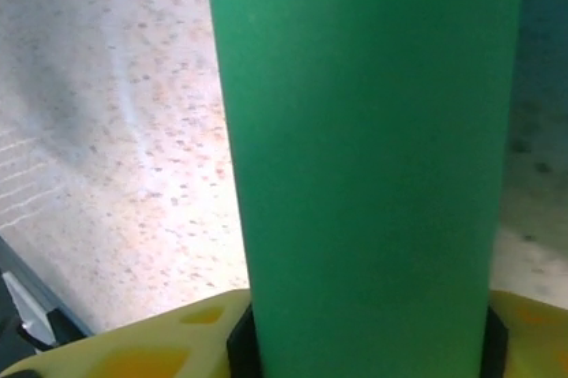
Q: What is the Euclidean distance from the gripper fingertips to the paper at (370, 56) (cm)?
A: 5.5cm
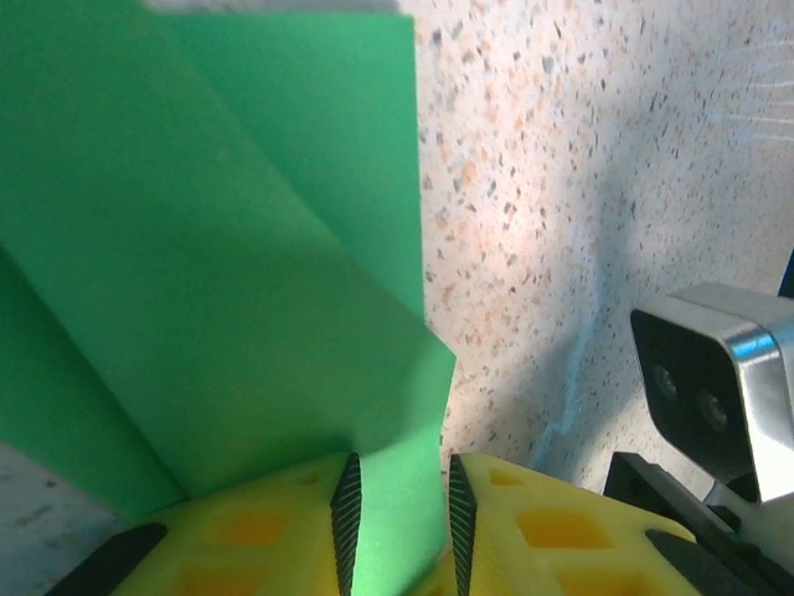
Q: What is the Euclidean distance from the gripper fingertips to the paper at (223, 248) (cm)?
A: 5.6cm
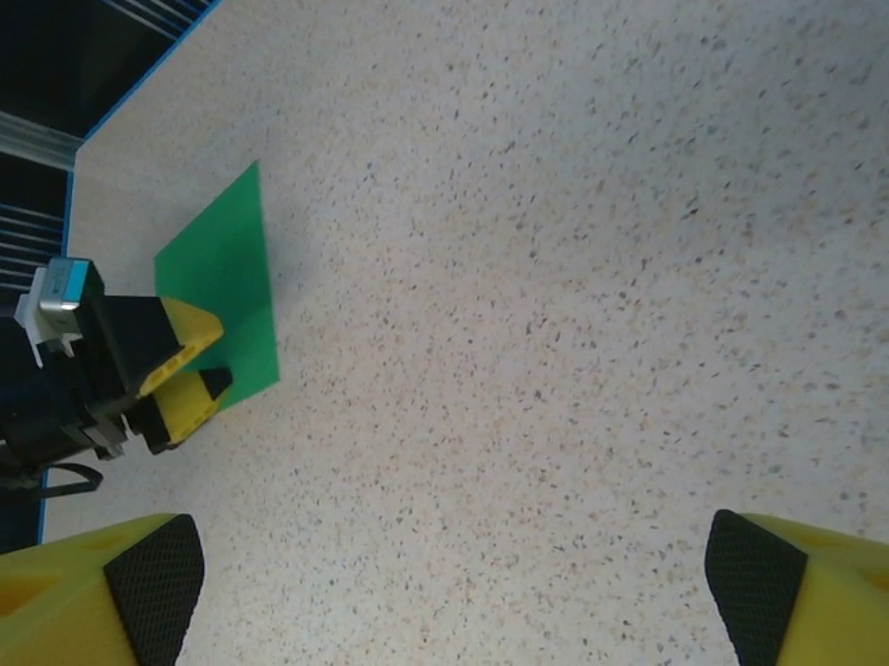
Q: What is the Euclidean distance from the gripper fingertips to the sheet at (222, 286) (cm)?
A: 41.6cm
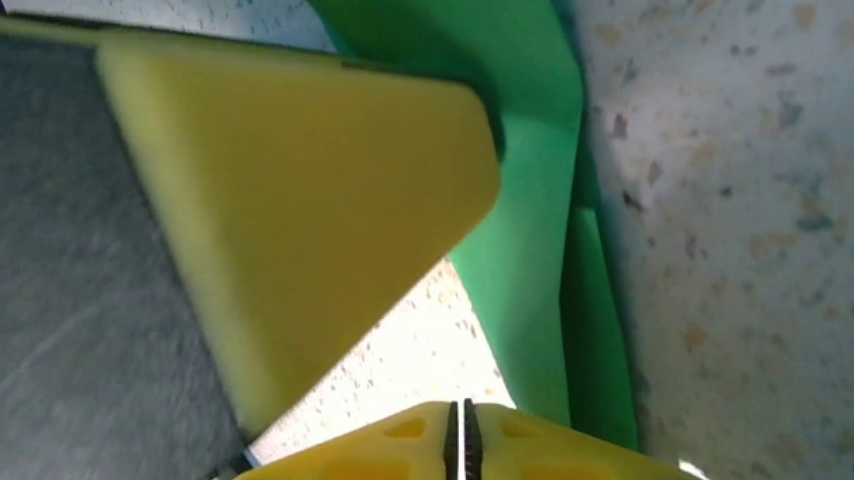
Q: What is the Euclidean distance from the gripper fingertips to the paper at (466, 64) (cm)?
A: 5.9cm
